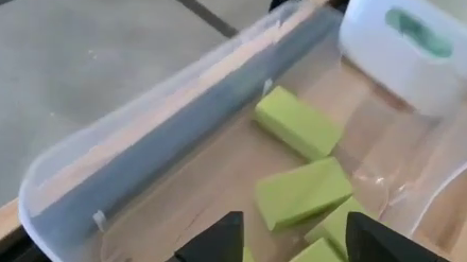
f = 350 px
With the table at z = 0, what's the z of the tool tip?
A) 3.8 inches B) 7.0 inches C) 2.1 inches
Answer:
A
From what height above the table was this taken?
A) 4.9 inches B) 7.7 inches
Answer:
B
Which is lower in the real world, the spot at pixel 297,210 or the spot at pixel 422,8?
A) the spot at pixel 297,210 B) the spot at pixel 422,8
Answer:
A
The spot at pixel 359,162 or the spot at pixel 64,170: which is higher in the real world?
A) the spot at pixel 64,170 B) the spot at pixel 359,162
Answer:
A
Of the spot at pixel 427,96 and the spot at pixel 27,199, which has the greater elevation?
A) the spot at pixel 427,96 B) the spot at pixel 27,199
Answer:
B
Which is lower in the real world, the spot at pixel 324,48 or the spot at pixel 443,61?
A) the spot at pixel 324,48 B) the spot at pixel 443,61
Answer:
A
